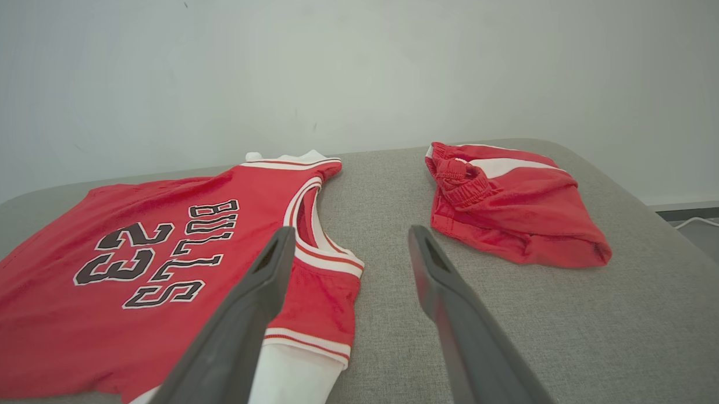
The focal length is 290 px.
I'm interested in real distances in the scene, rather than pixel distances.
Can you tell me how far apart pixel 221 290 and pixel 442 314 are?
21.8cm

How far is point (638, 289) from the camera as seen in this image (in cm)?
22.3

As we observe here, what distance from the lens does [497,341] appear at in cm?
6.4

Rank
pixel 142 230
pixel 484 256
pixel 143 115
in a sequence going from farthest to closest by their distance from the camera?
1. pixel 143 115
2. pixel 142 230
3. pixel 484 256

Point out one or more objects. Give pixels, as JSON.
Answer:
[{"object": "white cable", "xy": [716, 224]}]

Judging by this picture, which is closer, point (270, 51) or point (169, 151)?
point (270, 51)

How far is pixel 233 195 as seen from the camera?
13.96 inches

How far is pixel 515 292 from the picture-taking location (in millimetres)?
225

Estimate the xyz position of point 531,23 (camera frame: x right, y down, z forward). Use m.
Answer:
(0.299, -0.310, 0.485)

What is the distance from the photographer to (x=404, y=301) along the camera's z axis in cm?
22.5

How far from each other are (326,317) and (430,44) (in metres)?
0.493

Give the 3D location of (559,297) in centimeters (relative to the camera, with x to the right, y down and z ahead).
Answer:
(15.6, 7.5, 22.0)

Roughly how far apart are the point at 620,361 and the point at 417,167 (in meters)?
0.275

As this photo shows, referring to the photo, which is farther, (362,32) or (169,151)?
(169,151)

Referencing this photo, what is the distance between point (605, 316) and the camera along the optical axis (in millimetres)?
207

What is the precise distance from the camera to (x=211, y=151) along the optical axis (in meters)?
0.626

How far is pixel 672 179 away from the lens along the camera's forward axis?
0.651 meters

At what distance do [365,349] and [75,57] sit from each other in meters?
0.736
